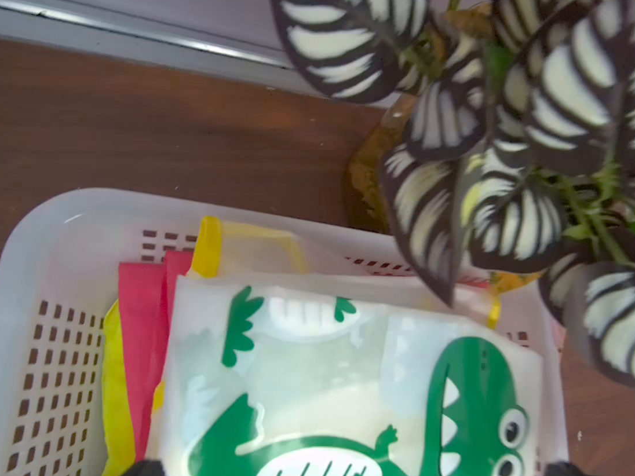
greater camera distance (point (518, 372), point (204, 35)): point (204, 35)
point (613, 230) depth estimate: 15 centimetres
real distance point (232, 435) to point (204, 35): 31 centimetres
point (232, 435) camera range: 18 centimetres
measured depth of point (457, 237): 12 centimetres
